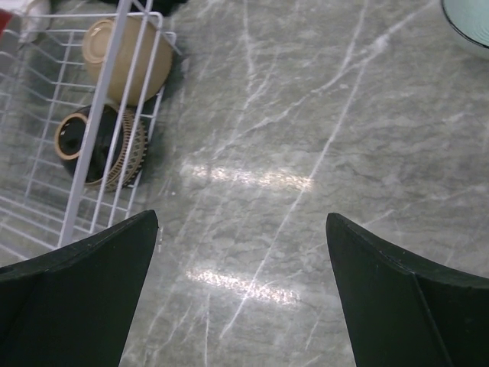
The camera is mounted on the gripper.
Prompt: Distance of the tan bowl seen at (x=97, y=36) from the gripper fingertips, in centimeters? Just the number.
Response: 31.7

